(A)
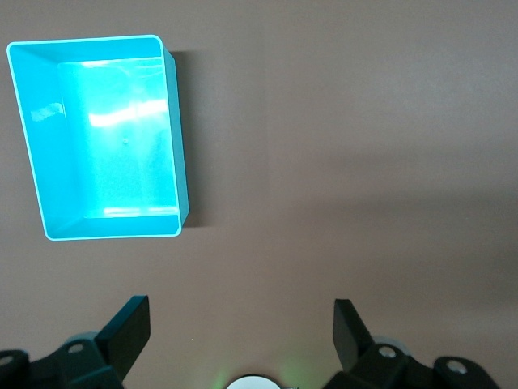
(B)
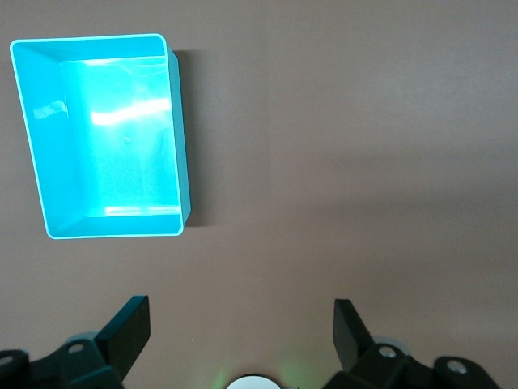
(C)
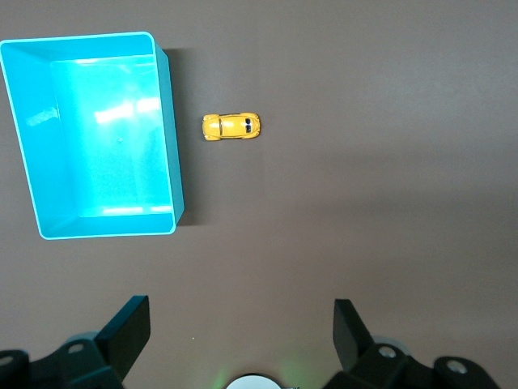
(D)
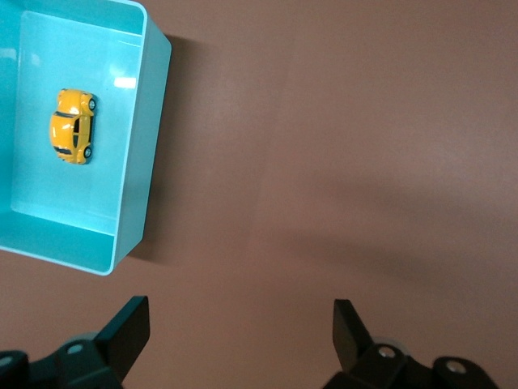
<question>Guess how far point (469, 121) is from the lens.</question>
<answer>Point (469, 121) sits about 418 millimetres away.</answer>
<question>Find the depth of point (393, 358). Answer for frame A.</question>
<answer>Somewhere near 101 millimetres.</answer>
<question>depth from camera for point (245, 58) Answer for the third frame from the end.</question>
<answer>Around 568 millimetres.</answer>
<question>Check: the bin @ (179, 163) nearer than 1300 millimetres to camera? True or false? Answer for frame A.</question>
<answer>True.</answer>
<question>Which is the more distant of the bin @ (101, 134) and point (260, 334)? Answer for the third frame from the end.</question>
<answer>Point (260, 334) lies farther out.</answer>
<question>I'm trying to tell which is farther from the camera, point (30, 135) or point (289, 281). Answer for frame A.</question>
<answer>Point (289, 281), it's more distant.</answer>
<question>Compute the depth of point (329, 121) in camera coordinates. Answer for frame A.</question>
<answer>592 millimetres or so.</answer>
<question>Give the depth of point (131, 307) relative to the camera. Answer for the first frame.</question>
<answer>Roughly 136 millimetres.</answer>
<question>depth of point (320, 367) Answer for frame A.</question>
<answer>I'd estimate 714 millimetres.</answer>
